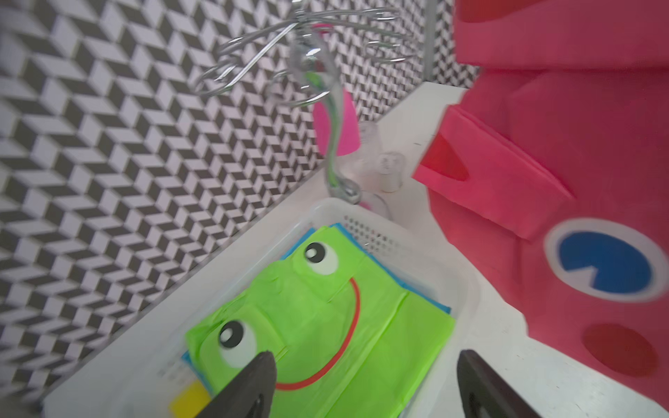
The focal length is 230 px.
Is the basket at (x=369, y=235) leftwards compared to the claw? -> No
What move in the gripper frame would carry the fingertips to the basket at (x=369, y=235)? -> Right 3.6 centimeters / down 9.5 centimeters / forward 23.9 centimeters
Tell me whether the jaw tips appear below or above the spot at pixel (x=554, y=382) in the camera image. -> Above
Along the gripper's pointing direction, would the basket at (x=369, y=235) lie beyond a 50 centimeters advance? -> No
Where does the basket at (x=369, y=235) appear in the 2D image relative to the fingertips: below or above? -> Above
